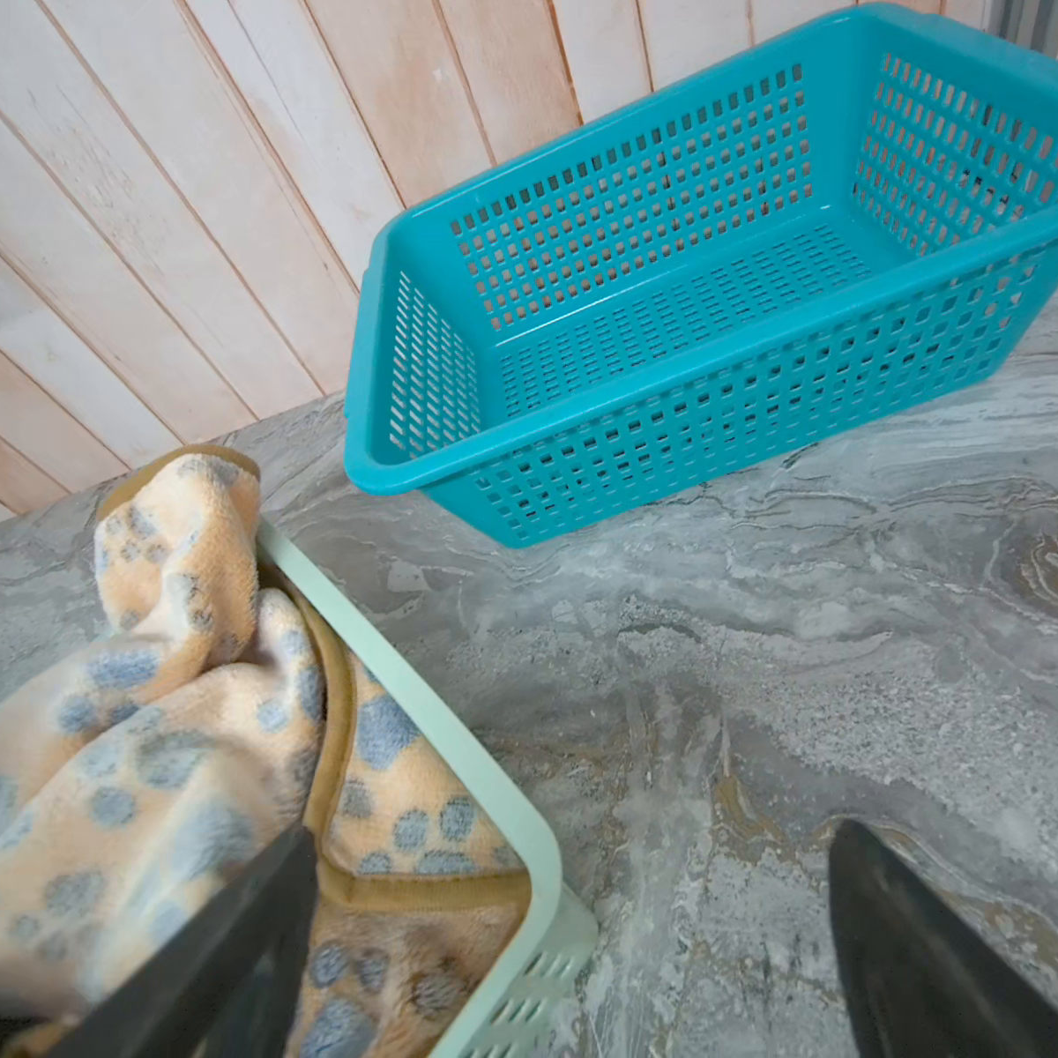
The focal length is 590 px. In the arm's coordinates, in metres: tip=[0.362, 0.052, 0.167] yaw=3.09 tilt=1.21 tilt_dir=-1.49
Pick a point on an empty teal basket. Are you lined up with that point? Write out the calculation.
Empty teal basket: pixel (680, 438)
Going straight down, the gripper lands at: (717, 968)
Offset right in the picture: about 0.023 m (measured in the arm's xy plane; from this camera angle, the point appears left of the landing spot)
Offset up in the picture: about 0.185 m
Picture right, in the arm's axes = (cos(yaw), sin(yaw)) = (cos(3.09), sin(3.09)) = (-0.999, 0.052)
Picture up, in the arm's axes = (-sin(yaw), cos(yaw)) = (-0.052, -0.999)
Move = offset right * picture right + offset up * picture up = 0.023 * (-0.999, 0.052) + 0.185 * (-0.052, -0.999) = (-0.033, -0.184) m
Goal = tip + move = (0.362, 0.052) + (-0.033, -0.184) = (0.329, -0.132) m
Distance to move = sqrt((-0.033)^2 + (-0.184)^2) = 0.187 m
Lined up (within 0.02 m)? 0.187 >= 0.02, so no
